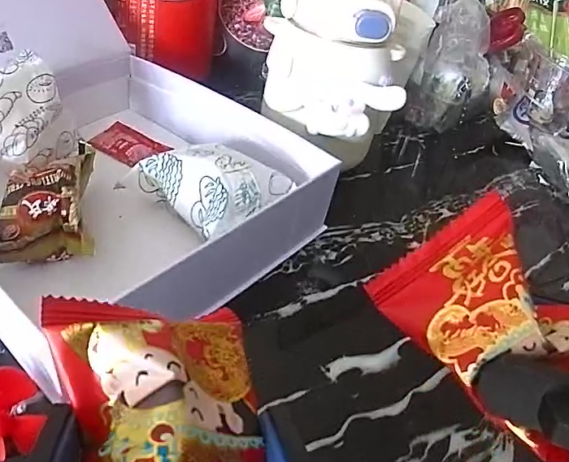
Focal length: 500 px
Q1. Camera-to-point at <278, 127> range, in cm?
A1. 35.1

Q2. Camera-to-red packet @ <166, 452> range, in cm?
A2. 9.0

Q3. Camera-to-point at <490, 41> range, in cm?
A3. 50.6

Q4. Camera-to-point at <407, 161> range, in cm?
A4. 47.4

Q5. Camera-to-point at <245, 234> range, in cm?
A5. 27.1

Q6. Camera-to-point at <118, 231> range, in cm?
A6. 31.9

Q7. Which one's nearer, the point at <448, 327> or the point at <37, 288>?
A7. point at <448, 327>

